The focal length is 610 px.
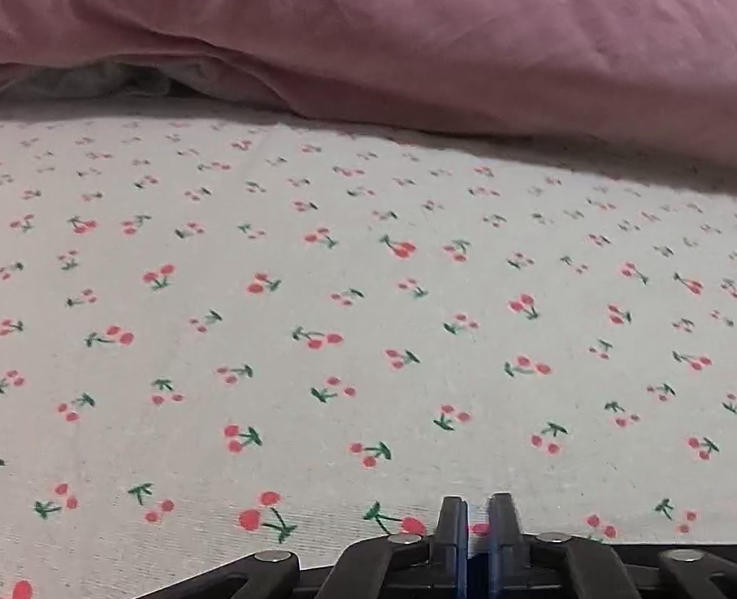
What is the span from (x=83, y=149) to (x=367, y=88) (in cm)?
19.4

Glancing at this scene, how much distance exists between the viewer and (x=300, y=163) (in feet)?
1.134

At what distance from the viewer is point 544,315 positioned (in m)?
0.245

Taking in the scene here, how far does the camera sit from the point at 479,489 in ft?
0.541

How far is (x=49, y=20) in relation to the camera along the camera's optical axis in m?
0.367

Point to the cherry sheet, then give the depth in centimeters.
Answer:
[395,307], 24.1 centimeters

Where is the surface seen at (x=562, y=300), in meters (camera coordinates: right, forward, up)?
(0.085, 0.256, 0.000)

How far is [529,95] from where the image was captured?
39.0 cm

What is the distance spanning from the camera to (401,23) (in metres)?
0.372

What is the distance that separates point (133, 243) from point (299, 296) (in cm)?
8.7

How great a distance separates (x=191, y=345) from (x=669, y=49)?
0.384 metres

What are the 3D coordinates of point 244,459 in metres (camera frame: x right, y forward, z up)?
(-0.037, 0.169, -0.045)

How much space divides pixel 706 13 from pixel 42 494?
0.512m

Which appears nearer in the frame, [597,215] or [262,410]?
[262,410]

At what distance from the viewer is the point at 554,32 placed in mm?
376

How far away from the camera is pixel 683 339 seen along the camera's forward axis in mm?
241

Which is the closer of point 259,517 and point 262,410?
point 259,517

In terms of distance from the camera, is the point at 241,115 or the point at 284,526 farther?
the point at 241,115
